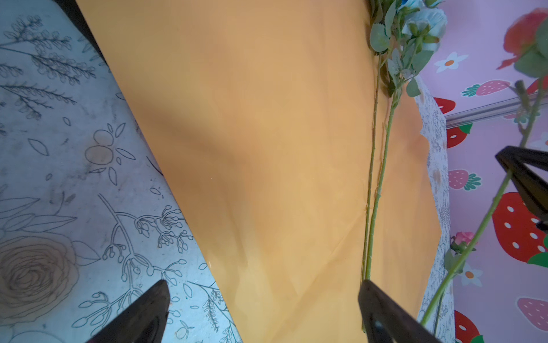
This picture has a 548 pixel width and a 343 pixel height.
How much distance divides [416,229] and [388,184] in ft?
0.511

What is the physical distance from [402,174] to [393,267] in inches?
6.64

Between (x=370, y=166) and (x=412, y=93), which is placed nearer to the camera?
(x=370, y=166)

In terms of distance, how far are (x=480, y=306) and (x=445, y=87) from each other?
23.83 inches

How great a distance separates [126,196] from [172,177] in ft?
0.094

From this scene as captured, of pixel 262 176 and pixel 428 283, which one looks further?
pixel 428 283

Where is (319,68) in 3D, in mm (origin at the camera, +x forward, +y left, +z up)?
(253, -56, 122)

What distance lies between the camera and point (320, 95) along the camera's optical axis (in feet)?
0.814

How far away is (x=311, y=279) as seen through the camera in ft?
0.682

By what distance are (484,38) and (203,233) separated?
2.320 ft

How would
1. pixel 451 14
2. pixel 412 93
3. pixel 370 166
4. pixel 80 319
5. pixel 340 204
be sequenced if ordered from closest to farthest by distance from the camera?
pixel 80 319, pixel 340 204, pixel 370 166, pixel 412 93, pixel 451 14

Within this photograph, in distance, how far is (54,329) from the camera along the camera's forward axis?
0.297 ft

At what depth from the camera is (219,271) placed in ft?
0.476

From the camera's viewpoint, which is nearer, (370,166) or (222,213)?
(222,213)

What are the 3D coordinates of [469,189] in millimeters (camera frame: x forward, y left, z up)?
(658, -636, -58)

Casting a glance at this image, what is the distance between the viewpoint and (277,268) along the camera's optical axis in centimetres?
17.9

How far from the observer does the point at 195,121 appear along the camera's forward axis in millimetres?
144

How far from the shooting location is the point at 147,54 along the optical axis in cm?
12.4

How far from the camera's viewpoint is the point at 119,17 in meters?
0.115

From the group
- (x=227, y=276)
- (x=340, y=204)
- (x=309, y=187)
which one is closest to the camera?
(x=227, y=276)

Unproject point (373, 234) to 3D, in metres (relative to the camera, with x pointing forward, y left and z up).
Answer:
(0.305, -0.155, -0.094)

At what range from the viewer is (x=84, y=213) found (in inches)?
4.06
